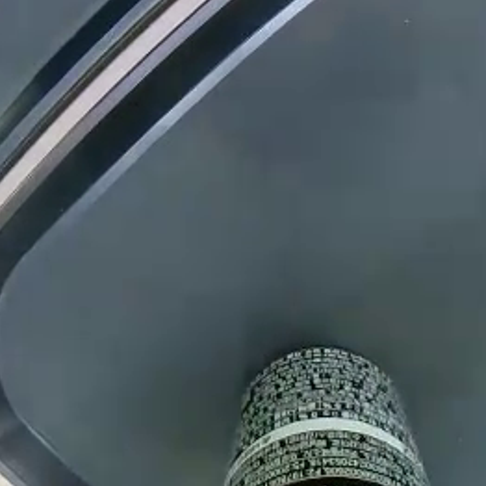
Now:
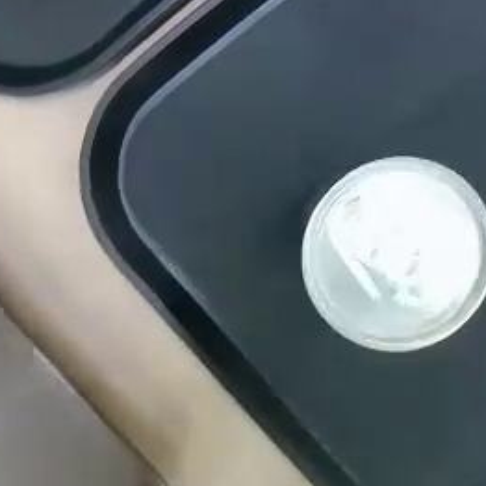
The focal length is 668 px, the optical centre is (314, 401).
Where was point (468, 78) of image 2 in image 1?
[465, 208]
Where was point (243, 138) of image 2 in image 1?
[154, 307]
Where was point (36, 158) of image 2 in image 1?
out of view
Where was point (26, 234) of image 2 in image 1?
out of view
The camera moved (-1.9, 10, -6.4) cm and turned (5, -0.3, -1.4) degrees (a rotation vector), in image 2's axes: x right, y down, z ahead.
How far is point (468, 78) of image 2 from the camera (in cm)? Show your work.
Match in image 1: (465, 208)
Lens distortion: too large to triangulate
Depth ≈ 26.5 cm
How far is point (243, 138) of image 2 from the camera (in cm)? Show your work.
Match in image 1: (154, 307)
Lens distortion: too large to triangulate
Depth ≈ 27.3 cm
